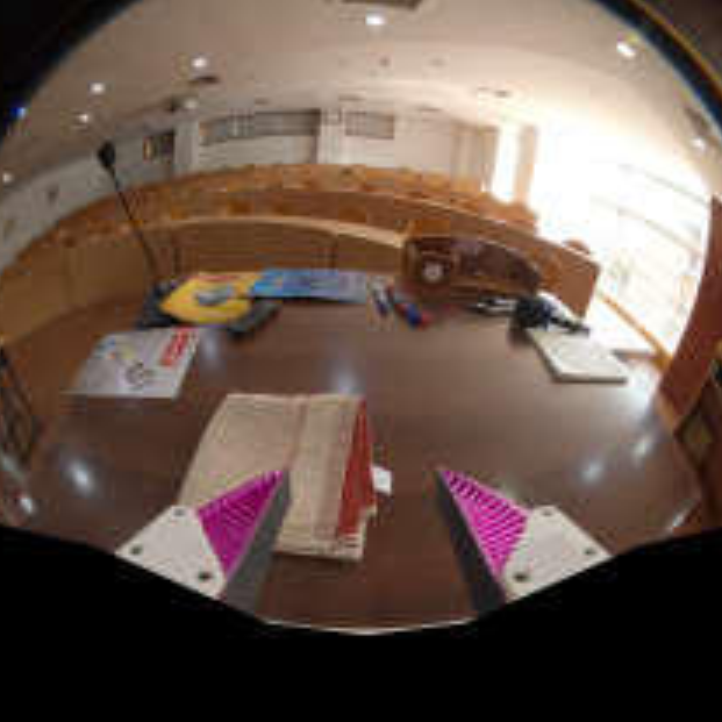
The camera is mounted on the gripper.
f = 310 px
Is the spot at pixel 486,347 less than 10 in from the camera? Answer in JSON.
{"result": false}
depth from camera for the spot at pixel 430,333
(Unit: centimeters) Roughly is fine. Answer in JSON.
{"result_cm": 60}
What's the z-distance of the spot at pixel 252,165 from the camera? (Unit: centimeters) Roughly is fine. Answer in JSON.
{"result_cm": 507}
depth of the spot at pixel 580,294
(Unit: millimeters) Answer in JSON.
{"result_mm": 2160}
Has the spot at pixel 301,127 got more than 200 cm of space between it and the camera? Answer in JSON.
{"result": true}
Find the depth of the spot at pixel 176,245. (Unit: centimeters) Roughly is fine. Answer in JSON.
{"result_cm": 235}
